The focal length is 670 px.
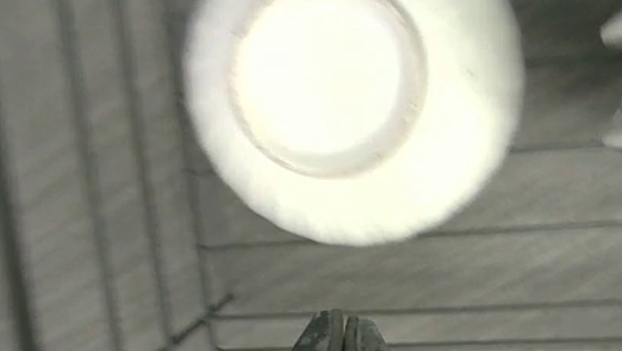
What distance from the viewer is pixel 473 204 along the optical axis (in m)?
0.273

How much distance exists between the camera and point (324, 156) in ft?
0.640

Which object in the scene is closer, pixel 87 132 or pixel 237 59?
pixel 237 59

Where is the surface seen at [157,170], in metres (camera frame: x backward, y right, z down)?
(-0.302, -0.067, -0.002)

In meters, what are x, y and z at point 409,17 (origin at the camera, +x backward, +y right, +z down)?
(-0.194, 0.028, -0.044)

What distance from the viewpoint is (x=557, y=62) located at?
0.850 feet

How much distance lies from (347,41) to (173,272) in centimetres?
15.7

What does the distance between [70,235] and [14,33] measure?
0.092m

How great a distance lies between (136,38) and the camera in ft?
0.973

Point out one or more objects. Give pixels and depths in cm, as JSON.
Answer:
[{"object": "white bowl", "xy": [349, 70], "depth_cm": 19.5}]

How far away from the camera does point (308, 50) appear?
196 millimetres

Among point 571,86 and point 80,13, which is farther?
point 80,13

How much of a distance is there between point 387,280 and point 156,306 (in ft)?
0.358

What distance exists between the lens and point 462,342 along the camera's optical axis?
0.282 meters

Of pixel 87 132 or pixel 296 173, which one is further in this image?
pixel 87 132

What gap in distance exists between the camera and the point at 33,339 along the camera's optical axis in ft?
1.078

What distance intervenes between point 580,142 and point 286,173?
12.7 centimetres

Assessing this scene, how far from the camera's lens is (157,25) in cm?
29.3
